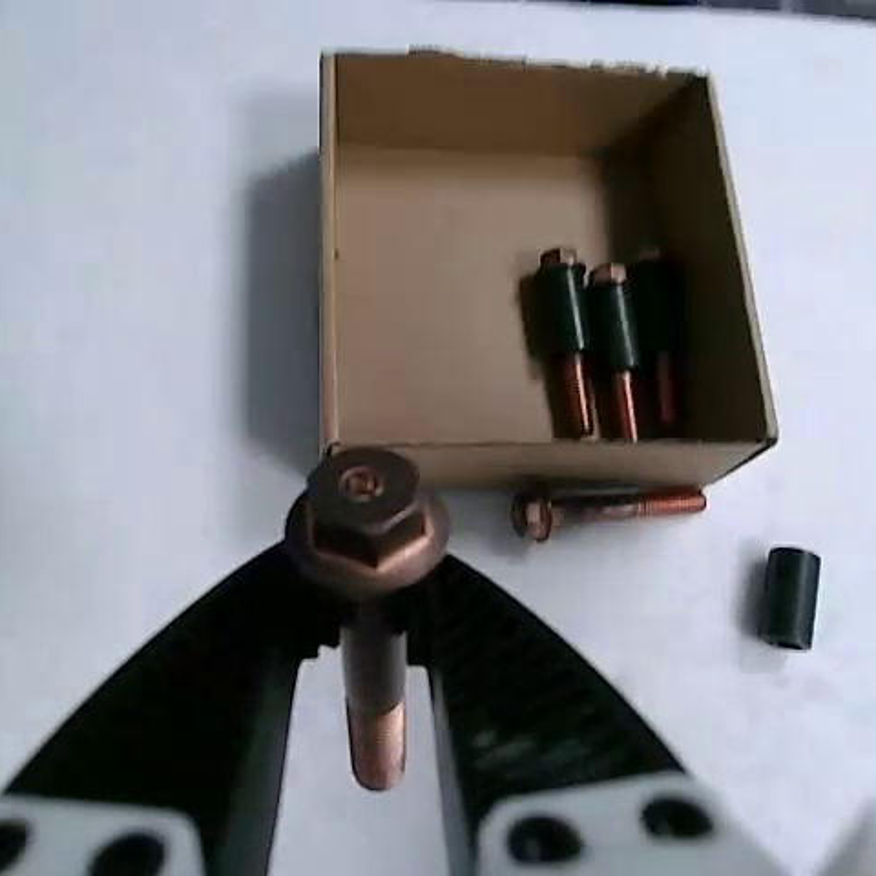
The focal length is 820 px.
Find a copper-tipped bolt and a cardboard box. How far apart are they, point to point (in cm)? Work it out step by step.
Copper-tipped bolt: at (537, 515), depth ≈ 30.6 cm
Cardboard box: at (464, 165), depth ≈ 37.1 cm
Offset across the image ≈ 15.3 cm
Depth offset = 37.1 − 30.6 = 6.5 cm
Total distance = √(offset across the image² + depth offset²) = √(15.3² + 6.5²) = 16.6 cm
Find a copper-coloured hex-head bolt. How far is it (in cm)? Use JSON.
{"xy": [365, 533], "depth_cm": 11.5}
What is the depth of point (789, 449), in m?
0.337
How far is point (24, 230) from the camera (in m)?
0.340
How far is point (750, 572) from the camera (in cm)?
31.5
